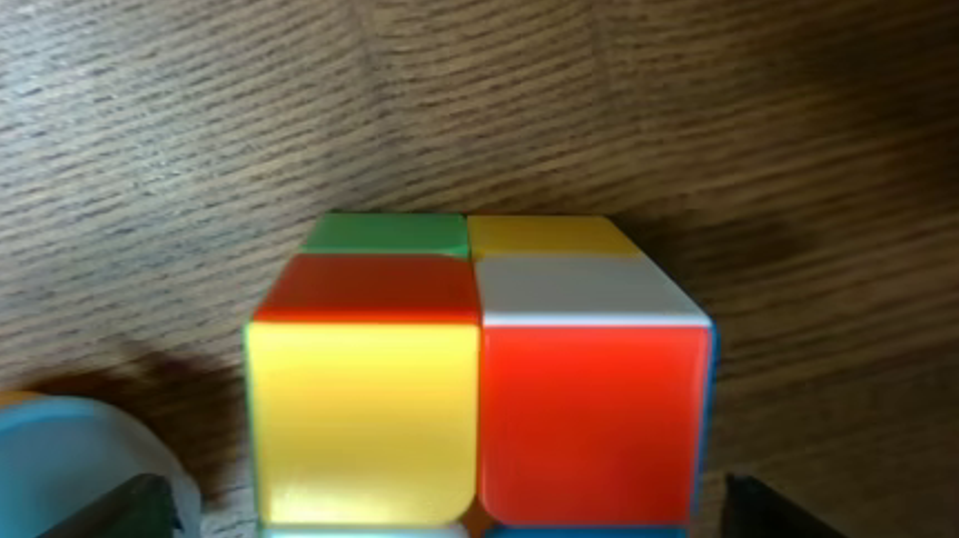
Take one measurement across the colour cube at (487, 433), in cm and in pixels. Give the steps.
True size ≈ 5.0 cm
Edge pixels: (254, 433), (704, 433)
Size in pixels = 704 - 254 = 450 px
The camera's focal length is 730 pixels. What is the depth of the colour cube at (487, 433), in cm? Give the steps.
Depth = focal length × true size / size in pixels = 730 × 5.0 / 450 = 8.1 cm
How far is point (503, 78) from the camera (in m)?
0.118
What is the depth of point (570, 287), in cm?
8.6
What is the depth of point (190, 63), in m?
0.118
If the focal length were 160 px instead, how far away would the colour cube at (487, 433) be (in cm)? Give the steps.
Depth = focal length × true size / size in pixels = 160 × 5.0 / 450 = 1.8 cm
